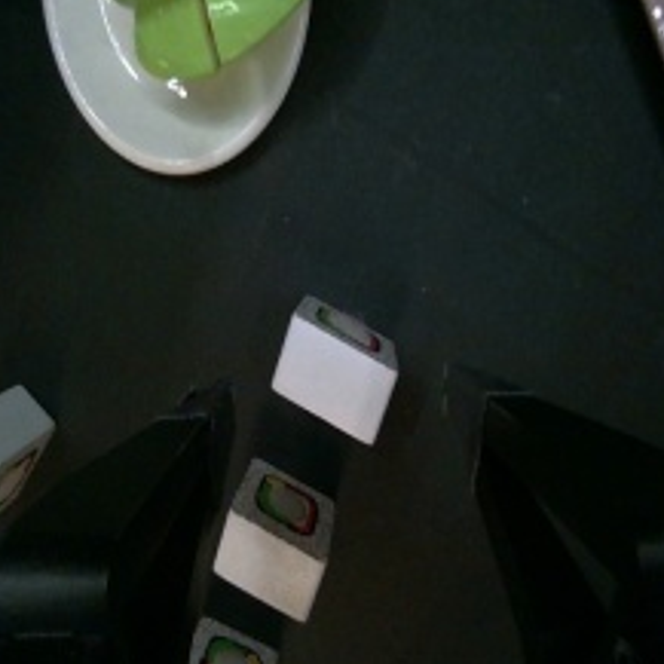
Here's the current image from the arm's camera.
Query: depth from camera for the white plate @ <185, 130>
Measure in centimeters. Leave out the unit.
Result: 17.6
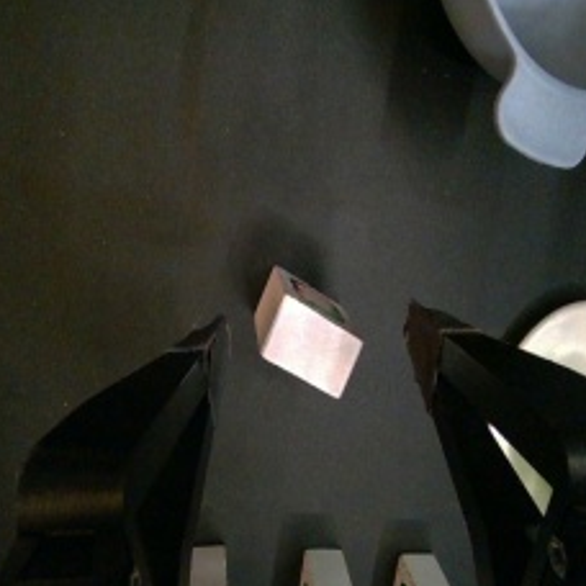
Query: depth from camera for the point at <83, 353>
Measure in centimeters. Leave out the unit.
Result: 17.8
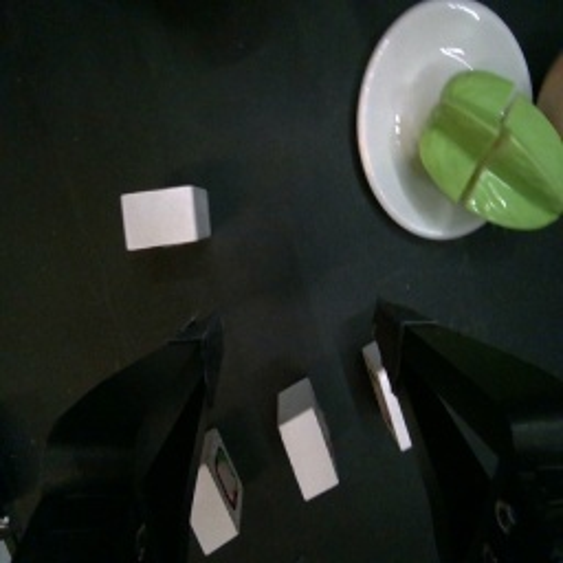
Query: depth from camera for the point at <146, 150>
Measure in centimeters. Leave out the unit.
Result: 20.4
